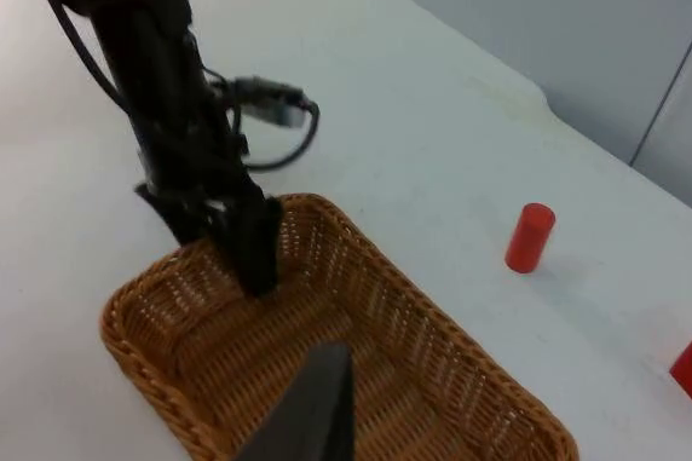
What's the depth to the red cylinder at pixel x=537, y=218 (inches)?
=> 24.4 in
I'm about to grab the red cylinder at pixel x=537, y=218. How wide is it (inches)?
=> 1.1 in
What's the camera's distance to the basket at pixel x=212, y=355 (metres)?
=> 0.540 m
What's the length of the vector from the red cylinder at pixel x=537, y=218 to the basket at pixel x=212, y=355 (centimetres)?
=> 28.3 cm
